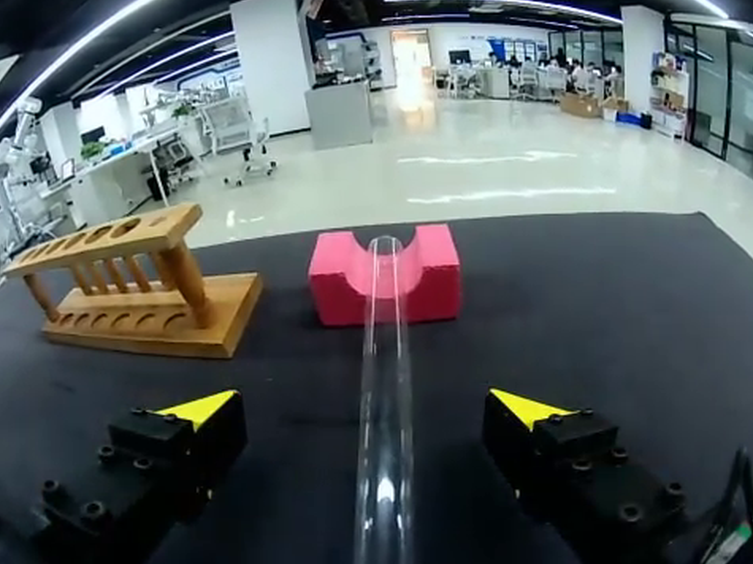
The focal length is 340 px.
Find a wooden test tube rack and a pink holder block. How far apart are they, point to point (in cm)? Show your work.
Wooden test tube rack: pixel (138, 282), depth ≈ 22.1 cm
Pink holder block: pixel (340, 290), depth ≈ 17.9 cm
Gap in the image plane ≈ 17.0 cm
Depth gap = 22.1 - 17.9 = 4.2 cm
Distance = √(gap in the image plane² + depth gap²) = √(17.0² + 4.2²) = 17.5 cm
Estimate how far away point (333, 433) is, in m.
0.14
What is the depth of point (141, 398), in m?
0.16
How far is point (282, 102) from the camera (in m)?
4.39
